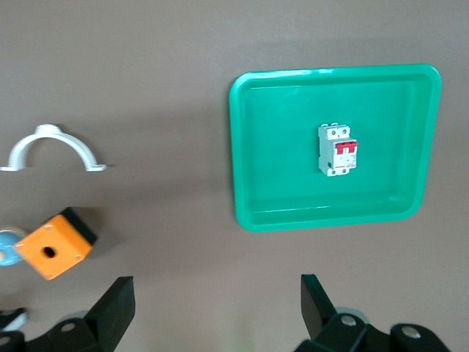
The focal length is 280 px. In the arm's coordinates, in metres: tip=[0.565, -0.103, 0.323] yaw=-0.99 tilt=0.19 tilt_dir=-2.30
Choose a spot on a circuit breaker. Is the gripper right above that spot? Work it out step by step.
Circuit breaker: pixel (337, 149)
Where the gripper would land: (217, 156)
Error right in the image ≈ 0.175 m
Error up in the image ≈ 0.021 m
Image right, in the arm's axes = (cos(yaw), sin(yaw)) = (cos(-0.99), sin(-0.99)) = (0.549, -0.836)
Image up, in the arm's axes = (-sin(yaw), cos(yaw)) = (0.836, 0.549)
Move = error right × image right + error up × image up = 0.175 × (0.549, -0.836) + 0.021 × (0.836, 0.549) = (0.114, -0.135) m
New position = tip + move = (0.565, -0.103) + (0.114, -0.135) = (0.679, -0.238) m
Length of the move = √(0.114² + (-0.135)²) = 0.177 m
Lined up (within 0.02 m)? 0.177 ≥ 0.02, so no
